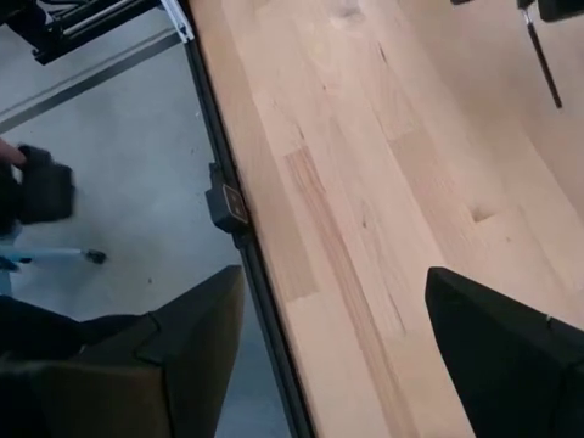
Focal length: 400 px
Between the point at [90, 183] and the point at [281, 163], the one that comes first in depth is the point at [281, 163].
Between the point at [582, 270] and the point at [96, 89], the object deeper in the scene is the point at [96, 89].
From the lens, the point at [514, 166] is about 42.9 centimetres away.
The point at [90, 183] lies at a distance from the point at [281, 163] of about 148.3 centimetres.
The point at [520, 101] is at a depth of 44.7 centimetres.
